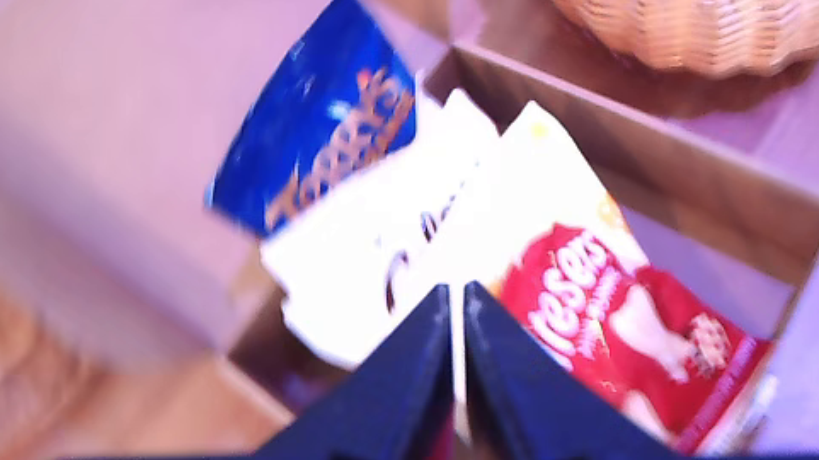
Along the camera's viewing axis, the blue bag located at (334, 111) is 34.2 centimeters out.
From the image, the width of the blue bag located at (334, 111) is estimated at 5.7 centimeters.
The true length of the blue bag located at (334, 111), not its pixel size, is 10.5 centimeters.
